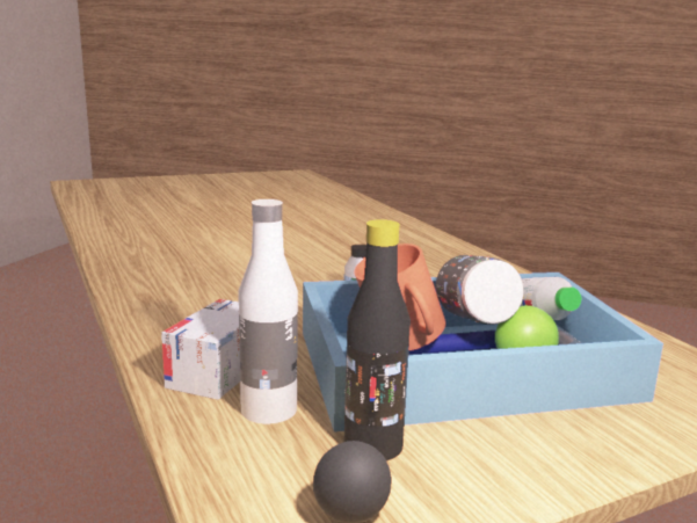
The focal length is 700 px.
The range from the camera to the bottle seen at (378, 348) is 63.7 cm.
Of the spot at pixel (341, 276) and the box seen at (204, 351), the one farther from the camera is the spot at pixel (341, 276).
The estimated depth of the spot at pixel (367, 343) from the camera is 63.8 cm.
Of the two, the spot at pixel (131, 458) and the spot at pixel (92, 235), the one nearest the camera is the spot at pixel (92, 235).
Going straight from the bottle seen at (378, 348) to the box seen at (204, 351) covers 23.1 cm.
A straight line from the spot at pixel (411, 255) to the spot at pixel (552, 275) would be 26.3 cm long.
